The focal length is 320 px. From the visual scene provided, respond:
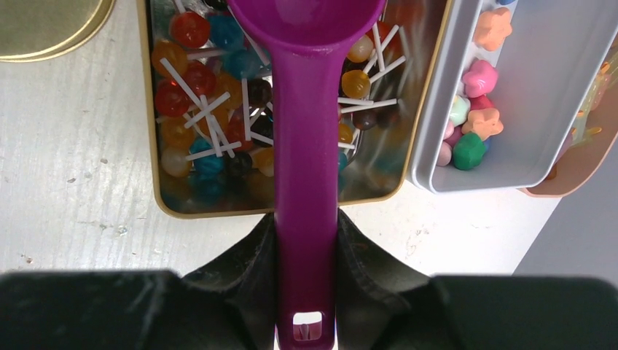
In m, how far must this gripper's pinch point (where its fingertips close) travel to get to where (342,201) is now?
0.018

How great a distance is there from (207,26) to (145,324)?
12.5cm

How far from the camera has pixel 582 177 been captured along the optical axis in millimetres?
245

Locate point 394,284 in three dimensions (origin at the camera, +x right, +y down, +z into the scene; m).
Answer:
(0.018, 0.023, 0.068)

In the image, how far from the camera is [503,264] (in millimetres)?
339

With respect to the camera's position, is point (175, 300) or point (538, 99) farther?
point (538, 99)

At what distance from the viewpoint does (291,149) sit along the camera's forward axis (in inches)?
4.40

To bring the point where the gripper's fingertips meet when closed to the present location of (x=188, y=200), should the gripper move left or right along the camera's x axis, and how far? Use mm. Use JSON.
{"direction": "left", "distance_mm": 48}

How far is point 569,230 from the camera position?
0.387 metres

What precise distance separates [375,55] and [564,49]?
0.113 m

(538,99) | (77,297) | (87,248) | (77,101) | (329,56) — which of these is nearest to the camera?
(77,297)

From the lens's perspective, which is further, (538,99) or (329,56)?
(538,99)

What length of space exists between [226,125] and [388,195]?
0.276ft

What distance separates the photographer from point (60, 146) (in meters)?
0.138

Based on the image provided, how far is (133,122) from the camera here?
145mm

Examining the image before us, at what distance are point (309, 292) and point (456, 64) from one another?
110 mm

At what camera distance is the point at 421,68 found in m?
0.145

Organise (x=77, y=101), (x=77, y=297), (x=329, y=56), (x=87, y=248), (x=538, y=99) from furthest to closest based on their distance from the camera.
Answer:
1. (x=538, y=99)
2. (x=87, y=248)
3. (x=77, y=101)
4. (x=329, y=56)
5. (x=77, y=297)

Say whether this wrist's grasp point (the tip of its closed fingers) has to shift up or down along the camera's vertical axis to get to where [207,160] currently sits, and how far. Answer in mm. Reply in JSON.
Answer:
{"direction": "up", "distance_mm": 26}

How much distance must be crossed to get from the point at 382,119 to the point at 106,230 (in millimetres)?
155

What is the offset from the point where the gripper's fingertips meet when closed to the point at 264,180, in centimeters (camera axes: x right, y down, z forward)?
(-2.1, -1.7, 0.5)

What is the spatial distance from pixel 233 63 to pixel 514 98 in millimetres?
176

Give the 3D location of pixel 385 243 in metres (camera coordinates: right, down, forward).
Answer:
(0.060, 0.052, 0.249)

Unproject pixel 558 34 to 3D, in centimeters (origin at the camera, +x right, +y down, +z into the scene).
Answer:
(14.3, -8.2, 17.8)

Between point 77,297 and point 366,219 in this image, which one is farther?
point 366,219

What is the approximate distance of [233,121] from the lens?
0.143 metres

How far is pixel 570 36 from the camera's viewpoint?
0.173 m
